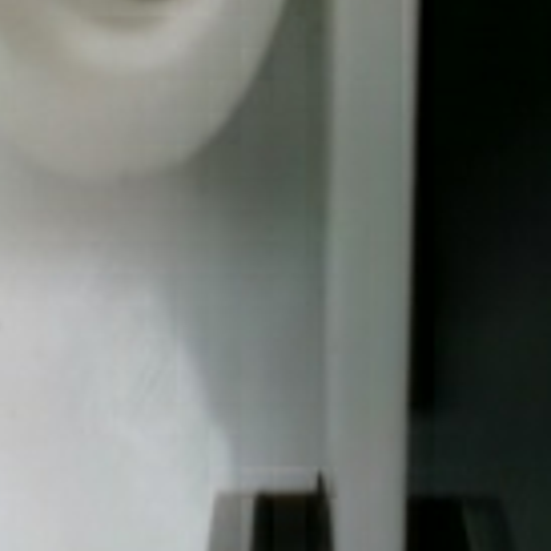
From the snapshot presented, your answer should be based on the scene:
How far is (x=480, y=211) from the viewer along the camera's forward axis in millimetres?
120

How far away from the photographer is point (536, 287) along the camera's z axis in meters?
0.123

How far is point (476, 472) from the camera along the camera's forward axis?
131 mm

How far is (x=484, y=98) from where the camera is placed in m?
0.116

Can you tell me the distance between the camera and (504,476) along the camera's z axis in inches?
5.18

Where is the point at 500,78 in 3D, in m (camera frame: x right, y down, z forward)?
(0.042, -0.021, 0.115)

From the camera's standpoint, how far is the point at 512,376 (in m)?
0.127

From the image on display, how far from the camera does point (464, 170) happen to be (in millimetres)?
119

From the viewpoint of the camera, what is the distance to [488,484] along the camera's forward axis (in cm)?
13.2

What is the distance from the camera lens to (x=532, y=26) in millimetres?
113
